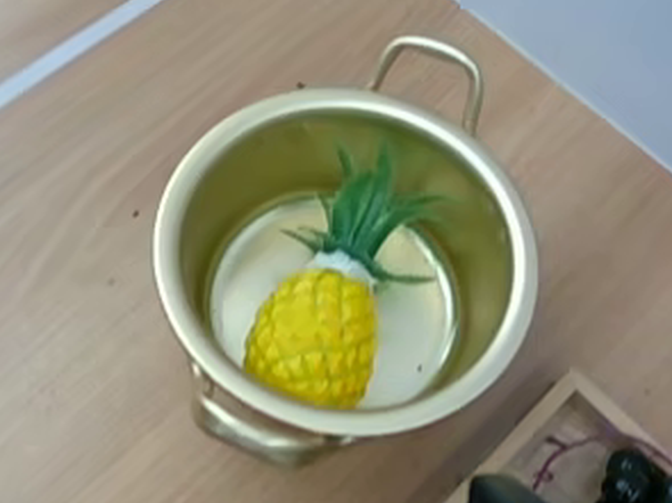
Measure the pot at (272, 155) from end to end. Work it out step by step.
Real size ≈ 16.4 cm
Edges: (167, 314), (518, 195)
Size in pixels = √((518 − 167)² + (314 − 195)²) = 371 px
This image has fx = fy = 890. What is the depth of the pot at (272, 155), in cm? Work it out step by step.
Depth = focal length × real size ÷ size in pixels = 890 × 16.4 ÷ 371 = 39.3 cm
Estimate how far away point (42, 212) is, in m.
0.45
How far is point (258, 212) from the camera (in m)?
0.45
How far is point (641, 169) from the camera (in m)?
0.50
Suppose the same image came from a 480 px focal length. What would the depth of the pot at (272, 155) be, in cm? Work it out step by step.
Depth = focal length × real size ÷ size in pixels = 480 × 16.4 ÷ 371 = 21.2 cm
